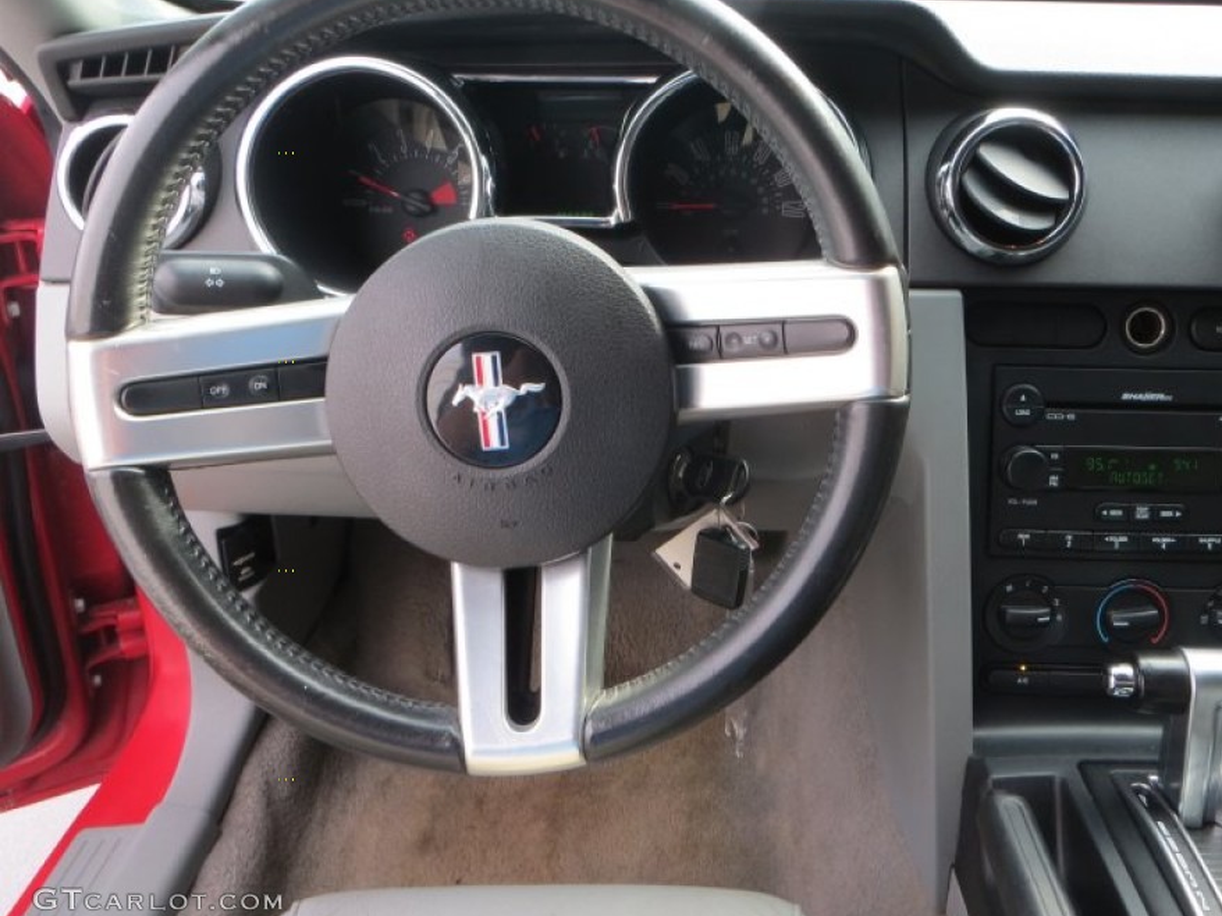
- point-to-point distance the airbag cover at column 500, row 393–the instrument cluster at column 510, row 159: 339 mm
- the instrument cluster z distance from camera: 968 mm
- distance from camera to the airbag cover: 670 mm
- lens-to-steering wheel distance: 671 mm
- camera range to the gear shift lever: 830 mm
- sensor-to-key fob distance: 813 mm
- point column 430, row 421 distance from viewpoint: 678 mm
